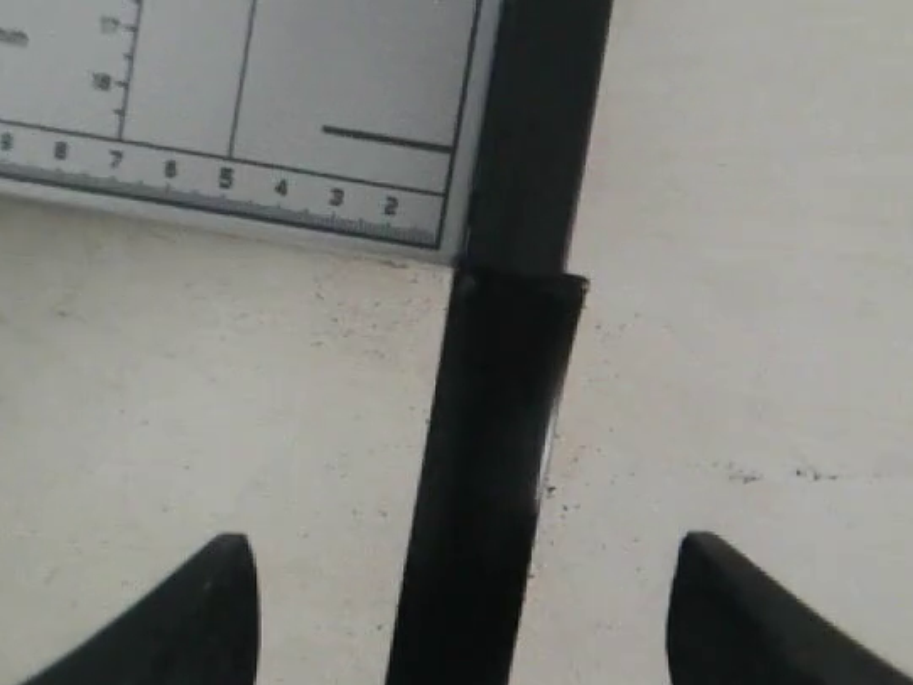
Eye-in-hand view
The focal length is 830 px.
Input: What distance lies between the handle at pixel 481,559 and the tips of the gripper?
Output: 2.2 centimeters
